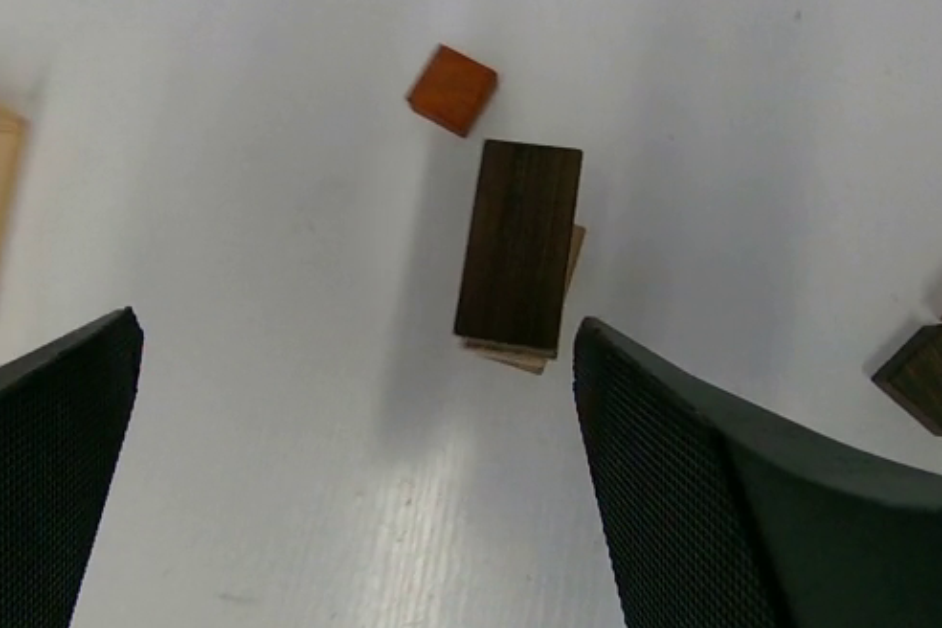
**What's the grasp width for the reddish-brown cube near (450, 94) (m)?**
0.031

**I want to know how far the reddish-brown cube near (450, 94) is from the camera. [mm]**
324

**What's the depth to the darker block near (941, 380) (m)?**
0.268

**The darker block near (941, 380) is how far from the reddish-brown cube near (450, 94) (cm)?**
21.4

